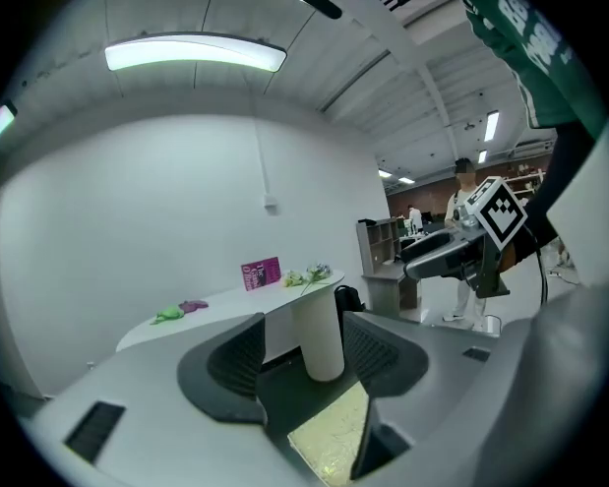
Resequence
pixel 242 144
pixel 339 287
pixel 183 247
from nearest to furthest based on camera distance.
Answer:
pixel 183 247 → pixel 242 144 → pixel 339 287

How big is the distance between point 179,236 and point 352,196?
1669 millimetres

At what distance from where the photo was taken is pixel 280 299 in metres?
0.645

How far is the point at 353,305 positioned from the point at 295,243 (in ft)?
2.365

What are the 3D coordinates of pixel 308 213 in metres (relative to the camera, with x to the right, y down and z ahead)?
(0.035, -0.268, 1.282)

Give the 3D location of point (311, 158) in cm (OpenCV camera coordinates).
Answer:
(6.9, -83.6, 134.5)

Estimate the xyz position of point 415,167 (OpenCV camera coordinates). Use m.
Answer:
(3.364, -2.281, 3.585)

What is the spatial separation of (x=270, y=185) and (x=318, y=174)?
53.5cm

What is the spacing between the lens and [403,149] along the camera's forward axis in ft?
8.330

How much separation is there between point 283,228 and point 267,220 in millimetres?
146

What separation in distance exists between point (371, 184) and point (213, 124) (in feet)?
6.358

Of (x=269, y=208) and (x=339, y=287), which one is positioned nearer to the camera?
(x=269, y=208)

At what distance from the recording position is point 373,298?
1632 mm

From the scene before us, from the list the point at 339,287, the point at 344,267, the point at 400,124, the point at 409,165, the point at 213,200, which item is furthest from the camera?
the point at 409,165

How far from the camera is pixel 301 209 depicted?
4.090ft

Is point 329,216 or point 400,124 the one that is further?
point 400,124

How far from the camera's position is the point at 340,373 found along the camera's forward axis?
84.0 centimetres

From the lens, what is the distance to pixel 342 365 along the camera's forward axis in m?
0.867

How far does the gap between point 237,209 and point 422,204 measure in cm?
592.8

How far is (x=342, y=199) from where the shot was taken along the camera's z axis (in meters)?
1.533

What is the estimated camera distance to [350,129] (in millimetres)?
1775

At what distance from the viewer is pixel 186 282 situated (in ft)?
2.504

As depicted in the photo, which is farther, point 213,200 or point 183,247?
point 213,200
